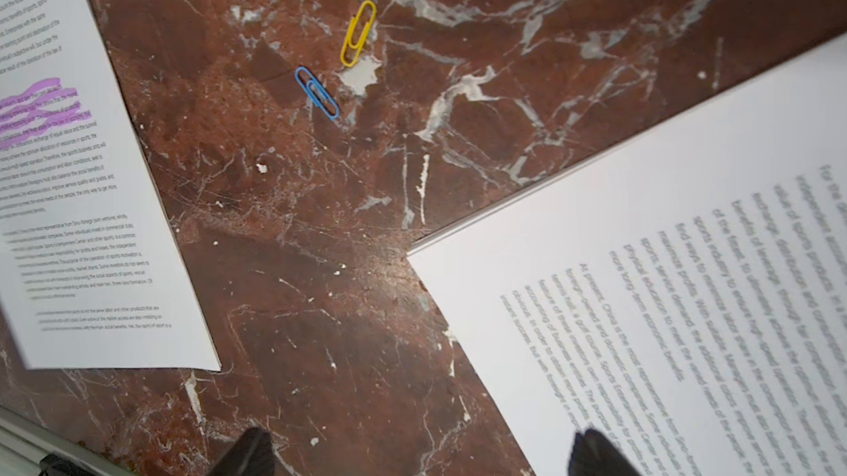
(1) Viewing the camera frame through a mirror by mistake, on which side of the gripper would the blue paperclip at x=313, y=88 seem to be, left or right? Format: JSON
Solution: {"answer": "right"}
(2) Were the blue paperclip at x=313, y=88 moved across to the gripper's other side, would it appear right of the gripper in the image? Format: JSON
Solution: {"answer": "yes"}
